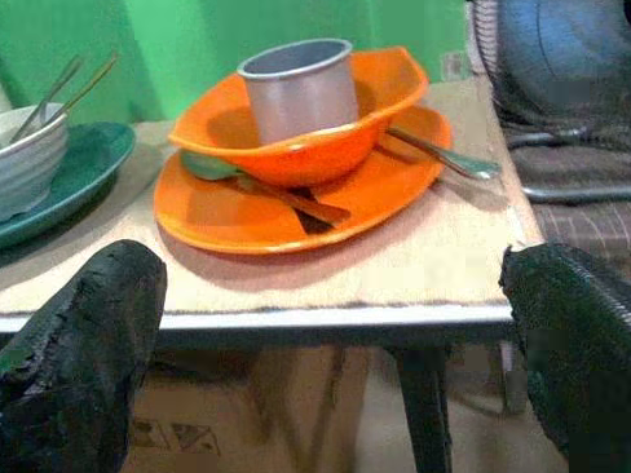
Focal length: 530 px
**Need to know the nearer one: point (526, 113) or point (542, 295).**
point (542, 295)

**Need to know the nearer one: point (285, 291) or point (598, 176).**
point (285, 291)

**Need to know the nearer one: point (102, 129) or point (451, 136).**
point (451, 136)

